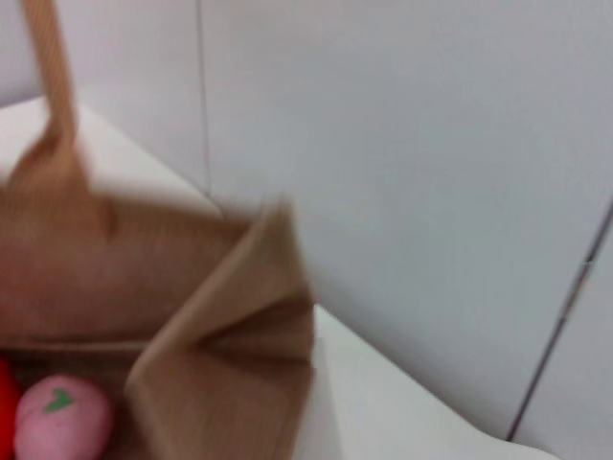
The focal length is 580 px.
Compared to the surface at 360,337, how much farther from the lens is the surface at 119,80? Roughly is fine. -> approx. 173 mm
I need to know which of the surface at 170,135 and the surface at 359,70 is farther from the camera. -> the surface at 170,135
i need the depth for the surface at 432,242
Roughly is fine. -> approx. 423 mm
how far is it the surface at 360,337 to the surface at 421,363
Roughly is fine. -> approx. 66 mm
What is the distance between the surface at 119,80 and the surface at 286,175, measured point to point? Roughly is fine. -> approx. 303 mm
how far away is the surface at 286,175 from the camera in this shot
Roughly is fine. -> approx. 527 mm
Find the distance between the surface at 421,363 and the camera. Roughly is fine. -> approx. 485 mm
